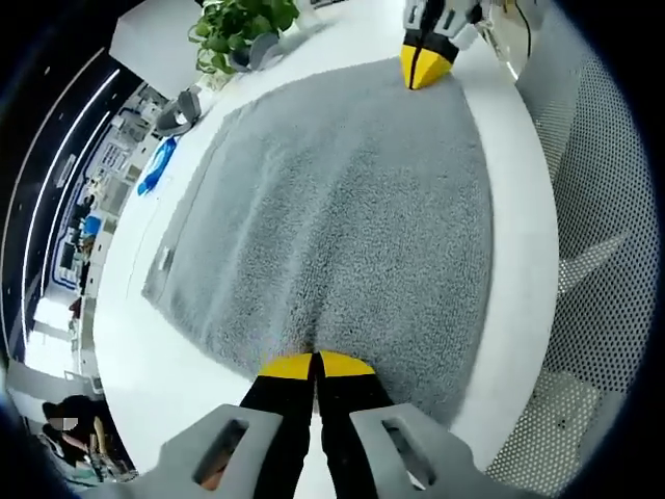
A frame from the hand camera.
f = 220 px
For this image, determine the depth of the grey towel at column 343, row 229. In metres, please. 0.137 meters
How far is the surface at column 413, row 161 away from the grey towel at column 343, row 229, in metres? 0.068 meters
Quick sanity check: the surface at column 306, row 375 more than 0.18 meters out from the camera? nope
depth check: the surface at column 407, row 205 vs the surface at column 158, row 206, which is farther the surface at column 158, row 206
